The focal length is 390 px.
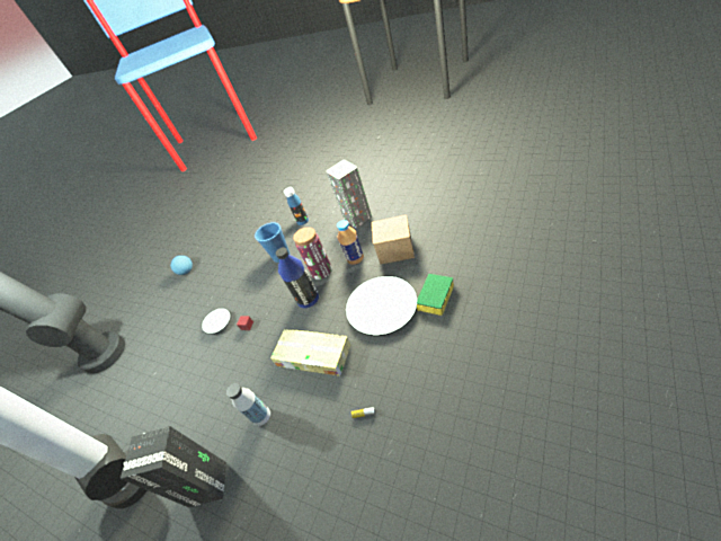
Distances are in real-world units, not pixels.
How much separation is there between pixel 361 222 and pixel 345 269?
0.200 meters

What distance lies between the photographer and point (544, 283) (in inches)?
37.12

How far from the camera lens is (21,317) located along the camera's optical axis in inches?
38.18

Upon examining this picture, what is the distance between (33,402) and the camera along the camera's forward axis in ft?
3.657

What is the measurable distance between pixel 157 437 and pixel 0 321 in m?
1.234

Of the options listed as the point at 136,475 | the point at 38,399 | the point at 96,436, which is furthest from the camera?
the point at 38,399

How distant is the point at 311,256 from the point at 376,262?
19.5 cm

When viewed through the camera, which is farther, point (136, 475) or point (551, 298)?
point (551, 298)

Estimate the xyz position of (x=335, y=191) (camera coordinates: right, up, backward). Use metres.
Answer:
(-0.080, 0.250, -1.219)

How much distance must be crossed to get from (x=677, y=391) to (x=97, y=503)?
47.59 inches

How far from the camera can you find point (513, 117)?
4.850 ft

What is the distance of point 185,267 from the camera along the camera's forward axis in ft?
4.276

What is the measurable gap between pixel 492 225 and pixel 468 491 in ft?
2.304

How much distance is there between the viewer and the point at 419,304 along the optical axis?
962 millimetres

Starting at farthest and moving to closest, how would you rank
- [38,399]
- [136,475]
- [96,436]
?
[38,399]
[96,436]
[136,475]

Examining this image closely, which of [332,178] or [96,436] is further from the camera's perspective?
[332,178]

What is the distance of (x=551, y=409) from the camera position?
0.747m

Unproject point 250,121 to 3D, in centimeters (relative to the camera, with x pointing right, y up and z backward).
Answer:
(-60.6, 82.4, -214.0)

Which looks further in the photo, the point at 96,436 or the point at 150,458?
the point at 96,436

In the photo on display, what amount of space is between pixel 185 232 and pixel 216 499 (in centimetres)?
103.9

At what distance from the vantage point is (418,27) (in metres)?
2.478

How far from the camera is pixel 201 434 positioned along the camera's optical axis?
35.67 inches

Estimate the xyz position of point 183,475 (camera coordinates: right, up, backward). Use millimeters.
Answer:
(-318, -367, -695)
